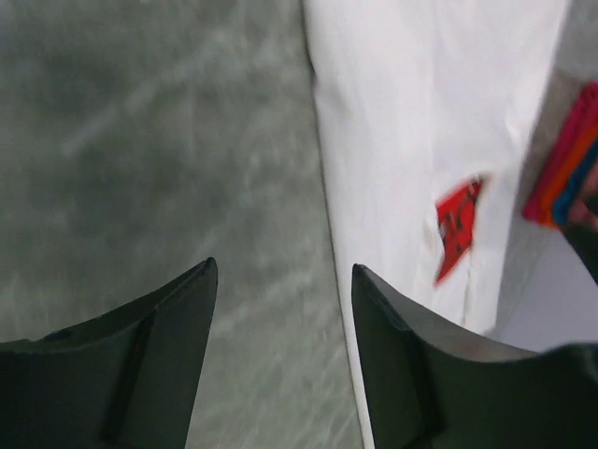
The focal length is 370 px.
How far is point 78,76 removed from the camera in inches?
5.01

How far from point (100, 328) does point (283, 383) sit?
0.232 metres

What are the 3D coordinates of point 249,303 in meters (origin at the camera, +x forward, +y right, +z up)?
(0.226, -0.030, -0.047)

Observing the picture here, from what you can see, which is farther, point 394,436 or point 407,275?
point 407,275

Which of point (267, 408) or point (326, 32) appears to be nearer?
point (326, 32)

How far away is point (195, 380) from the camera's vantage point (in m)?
0.123

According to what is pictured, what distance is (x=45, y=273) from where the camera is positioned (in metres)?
0.145

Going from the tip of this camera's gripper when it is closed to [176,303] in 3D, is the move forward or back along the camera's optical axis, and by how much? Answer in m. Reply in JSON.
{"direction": "back", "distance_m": 0.048}

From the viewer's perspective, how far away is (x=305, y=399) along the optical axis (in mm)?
318

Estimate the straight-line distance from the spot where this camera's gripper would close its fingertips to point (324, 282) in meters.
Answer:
0.122

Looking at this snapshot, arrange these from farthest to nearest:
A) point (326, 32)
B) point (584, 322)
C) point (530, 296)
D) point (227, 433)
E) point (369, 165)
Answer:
point (530, 296), point (584, 322), point (227, 433), point (369, 165), point (326, 32)

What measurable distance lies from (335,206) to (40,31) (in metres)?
0.163

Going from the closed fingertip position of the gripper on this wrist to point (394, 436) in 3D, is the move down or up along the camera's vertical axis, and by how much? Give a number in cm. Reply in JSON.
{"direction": "down", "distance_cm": 3.1}

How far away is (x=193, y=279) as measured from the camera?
0.121m

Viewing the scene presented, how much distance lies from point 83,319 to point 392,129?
0.664 feet

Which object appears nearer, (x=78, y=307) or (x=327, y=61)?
(x=78, y=307)

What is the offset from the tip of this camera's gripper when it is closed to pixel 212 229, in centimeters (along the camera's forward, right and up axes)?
(3.9, -3.8, 1.6)

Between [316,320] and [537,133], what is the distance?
360 millimetres

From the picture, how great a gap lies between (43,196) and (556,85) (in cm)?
50.3

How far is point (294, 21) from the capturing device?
0.557 ft

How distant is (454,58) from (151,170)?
220 millimetres

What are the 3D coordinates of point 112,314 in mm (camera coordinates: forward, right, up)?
(90, -46, -22)

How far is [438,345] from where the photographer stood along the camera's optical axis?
0.069m

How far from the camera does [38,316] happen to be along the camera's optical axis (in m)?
0.149

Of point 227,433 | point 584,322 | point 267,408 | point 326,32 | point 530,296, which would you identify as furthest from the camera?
point 530,296

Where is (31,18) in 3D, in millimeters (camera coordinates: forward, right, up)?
(114, -84, 66)

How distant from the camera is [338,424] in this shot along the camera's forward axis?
0.385 meters
